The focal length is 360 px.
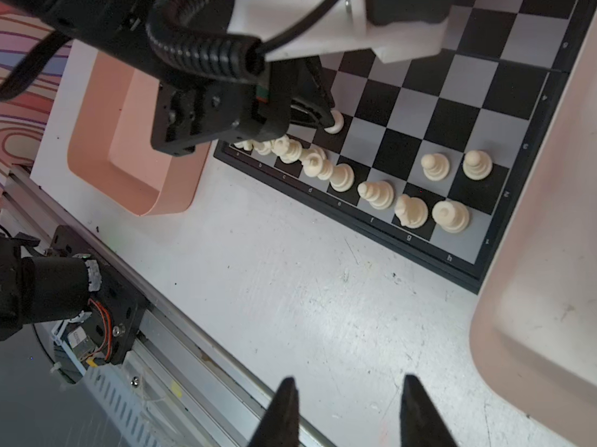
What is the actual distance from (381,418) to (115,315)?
29.3 centimetres

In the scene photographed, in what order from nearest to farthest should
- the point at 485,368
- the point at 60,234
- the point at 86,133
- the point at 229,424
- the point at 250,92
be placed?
the point at 250,92 → the point at 485,368 → the point at 229,424 → the point at 86,133 → the point at 60,234

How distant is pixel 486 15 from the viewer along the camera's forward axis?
20.1 cm

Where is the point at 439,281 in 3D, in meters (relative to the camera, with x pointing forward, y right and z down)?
(0.230, 0.092, 0.035)

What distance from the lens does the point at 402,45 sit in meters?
0.137

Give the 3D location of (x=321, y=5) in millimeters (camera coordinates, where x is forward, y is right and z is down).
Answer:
(104, 7, -61)

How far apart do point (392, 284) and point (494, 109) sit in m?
0.124

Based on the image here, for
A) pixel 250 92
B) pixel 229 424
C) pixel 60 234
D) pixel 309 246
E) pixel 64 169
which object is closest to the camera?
pixel 250 92

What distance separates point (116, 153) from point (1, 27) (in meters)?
0.286

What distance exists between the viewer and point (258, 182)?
1.077 ft

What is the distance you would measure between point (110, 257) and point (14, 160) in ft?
1.071

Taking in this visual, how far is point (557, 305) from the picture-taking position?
188 millimetres

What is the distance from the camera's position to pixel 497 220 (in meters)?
0.193

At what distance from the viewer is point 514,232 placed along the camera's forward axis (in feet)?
0.588

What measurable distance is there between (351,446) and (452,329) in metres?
0.105

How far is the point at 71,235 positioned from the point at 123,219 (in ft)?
0.300

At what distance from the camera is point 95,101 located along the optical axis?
448mm

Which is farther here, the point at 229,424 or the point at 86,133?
the point at 86,133

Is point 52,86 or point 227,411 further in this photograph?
point 52,86

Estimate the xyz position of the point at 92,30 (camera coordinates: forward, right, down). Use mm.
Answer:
(133, -71, -64)

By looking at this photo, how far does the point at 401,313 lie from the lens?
0.800 ft

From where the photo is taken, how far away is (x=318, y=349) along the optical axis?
0.922 ft

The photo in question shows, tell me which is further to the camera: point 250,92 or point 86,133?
point 86,133
